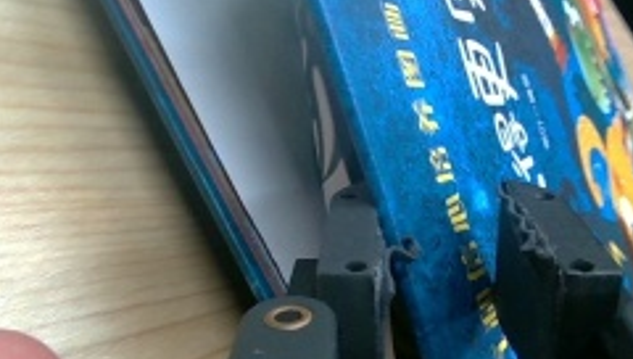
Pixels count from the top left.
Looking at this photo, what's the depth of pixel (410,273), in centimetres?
Around 9.6 centimetres
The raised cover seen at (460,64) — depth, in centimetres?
Around 16.1 centimetres
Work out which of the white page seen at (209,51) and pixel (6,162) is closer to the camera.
Pixel (6,162)
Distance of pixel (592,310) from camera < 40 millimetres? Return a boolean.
False
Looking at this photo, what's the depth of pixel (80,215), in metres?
Around 0.115 metres
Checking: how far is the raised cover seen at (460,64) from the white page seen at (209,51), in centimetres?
Around 7.0 centimetres
